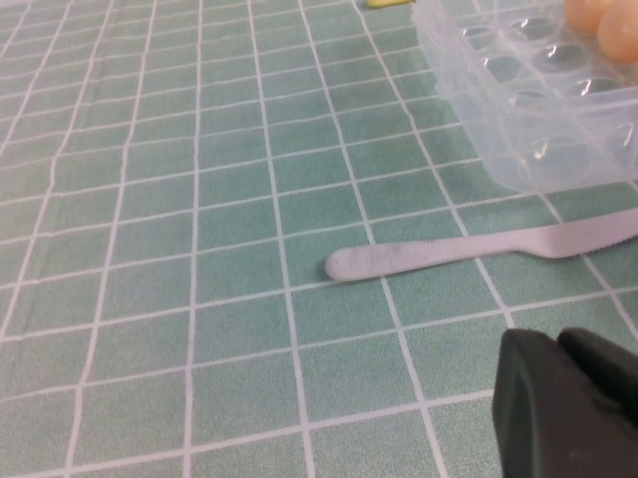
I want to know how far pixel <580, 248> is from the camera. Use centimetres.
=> Looking through the camera, pixel <580, 248> is about 30.0 centimetres away.
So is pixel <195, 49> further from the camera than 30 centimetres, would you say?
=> Yep.
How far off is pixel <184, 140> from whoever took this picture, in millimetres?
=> The estimated depth of pixel <184, 140> from the camera is 431 millimetres.
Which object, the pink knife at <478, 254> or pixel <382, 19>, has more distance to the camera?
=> From the camera's viewpoint, the farther of the pink knife at <478, 254> and pixel <382, 19> is pixel <382, 19>.
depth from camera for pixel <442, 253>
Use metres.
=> The depth of pixel <442, 253> is 0.309 metres.
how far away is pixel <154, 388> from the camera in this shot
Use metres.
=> In this image, the depth of pixel <154, 388> is roughly 0.274 metres.
